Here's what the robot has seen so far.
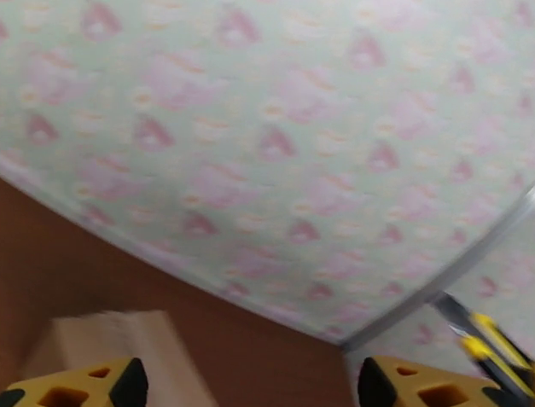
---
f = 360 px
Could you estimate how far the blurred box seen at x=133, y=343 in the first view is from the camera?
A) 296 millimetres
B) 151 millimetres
A
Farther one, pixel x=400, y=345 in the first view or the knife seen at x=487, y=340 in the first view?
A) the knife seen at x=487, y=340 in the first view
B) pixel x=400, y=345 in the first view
B
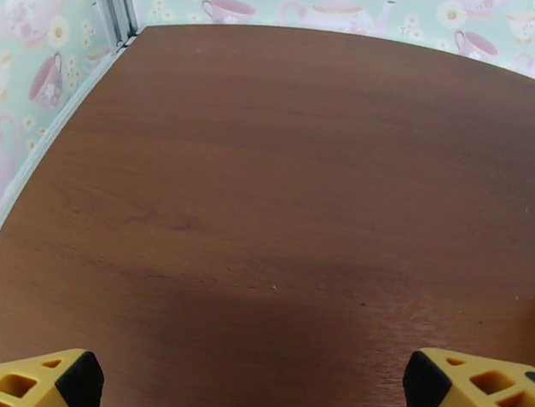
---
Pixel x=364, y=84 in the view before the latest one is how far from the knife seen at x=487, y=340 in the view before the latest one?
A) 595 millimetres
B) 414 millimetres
B
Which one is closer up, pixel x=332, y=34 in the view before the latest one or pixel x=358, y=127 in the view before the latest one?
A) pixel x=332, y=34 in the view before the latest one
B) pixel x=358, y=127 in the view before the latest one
A
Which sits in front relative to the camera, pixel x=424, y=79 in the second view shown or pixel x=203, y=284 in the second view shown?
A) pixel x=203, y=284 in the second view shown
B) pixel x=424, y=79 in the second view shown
A
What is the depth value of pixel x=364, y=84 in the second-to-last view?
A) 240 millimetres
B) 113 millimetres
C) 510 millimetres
C
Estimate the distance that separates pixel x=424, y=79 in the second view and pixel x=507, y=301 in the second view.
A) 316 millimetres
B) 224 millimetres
B
